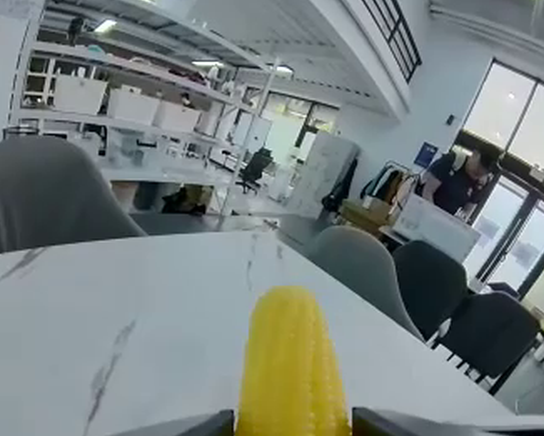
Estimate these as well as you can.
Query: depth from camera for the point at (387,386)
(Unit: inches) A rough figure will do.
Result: The depth is 8 in.
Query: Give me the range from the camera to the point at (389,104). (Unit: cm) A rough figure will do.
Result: Somewhere near 388 cm.
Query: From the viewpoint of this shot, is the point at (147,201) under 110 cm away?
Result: no
